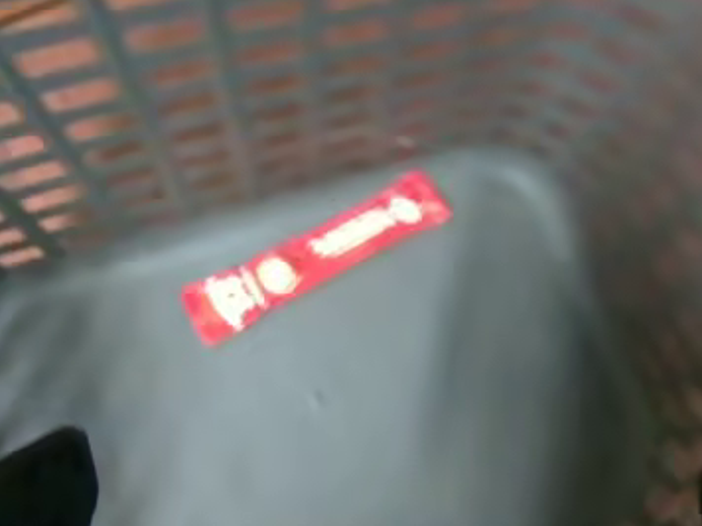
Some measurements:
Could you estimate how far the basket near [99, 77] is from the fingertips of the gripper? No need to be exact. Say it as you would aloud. twenty-one centimetres
